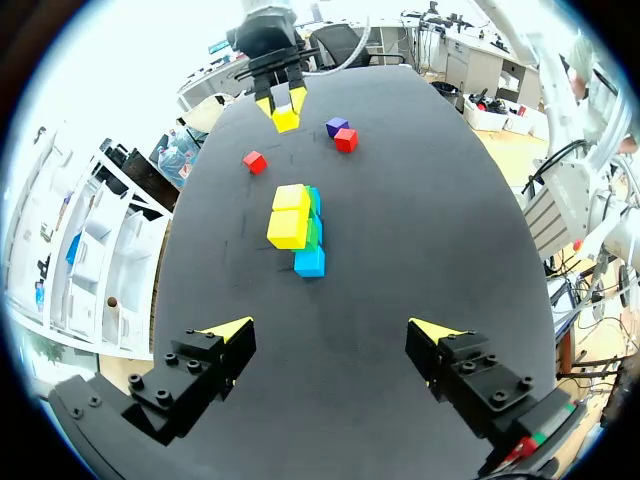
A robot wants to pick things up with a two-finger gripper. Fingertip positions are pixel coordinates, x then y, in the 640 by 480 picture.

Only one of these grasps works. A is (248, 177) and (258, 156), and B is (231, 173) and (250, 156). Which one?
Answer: A

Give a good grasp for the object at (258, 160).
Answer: [[245, 174], [265, 157]]

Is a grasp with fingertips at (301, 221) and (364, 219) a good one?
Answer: No

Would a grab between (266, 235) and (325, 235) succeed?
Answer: Yes

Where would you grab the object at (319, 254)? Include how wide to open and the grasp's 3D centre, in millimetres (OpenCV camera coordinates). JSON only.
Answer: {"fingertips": [[281, 257], [310, 195]], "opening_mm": 82, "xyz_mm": [-37, -22, 232]}

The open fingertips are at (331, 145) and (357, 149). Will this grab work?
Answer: Yes

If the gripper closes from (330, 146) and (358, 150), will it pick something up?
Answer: Yes

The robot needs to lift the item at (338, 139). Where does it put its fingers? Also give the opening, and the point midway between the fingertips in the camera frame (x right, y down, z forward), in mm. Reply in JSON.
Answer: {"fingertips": [[324, 145], [369, 145]], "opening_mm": 81, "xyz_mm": [30, -178, 346]}

